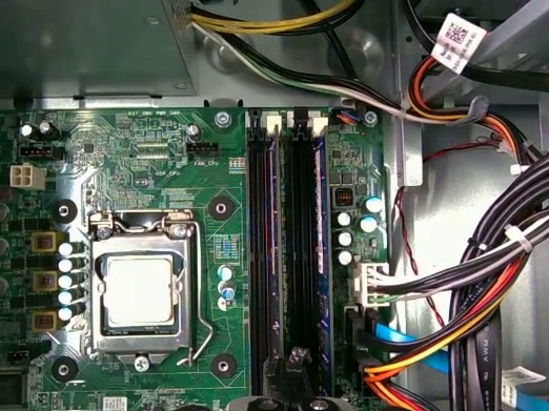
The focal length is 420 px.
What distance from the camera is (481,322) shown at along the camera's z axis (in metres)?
0.154

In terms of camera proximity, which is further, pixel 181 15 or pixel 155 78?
pixel 155 78

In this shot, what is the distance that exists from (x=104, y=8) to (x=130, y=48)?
29mm

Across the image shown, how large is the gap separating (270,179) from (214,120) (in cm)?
4.1

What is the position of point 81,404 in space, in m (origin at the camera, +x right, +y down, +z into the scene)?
(-0.091, 0.094, 0.191)

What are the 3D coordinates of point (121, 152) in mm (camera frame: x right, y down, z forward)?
(-75, -26, 201)

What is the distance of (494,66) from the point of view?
147 mm

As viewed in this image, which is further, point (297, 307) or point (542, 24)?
point (297, 307)

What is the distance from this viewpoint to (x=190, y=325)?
19.4cm

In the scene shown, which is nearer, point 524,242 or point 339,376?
point 524,242

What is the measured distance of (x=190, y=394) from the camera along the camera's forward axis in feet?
0.638

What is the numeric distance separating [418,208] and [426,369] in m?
0.084

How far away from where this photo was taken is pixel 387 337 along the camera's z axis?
0.177 m

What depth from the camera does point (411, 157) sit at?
8.46 inches

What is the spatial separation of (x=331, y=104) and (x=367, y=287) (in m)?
0.093

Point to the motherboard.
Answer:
(136, 166)

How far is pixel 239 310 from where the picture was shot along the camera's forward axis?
0.653 feet

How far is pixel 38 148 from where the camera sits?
0.634 ft
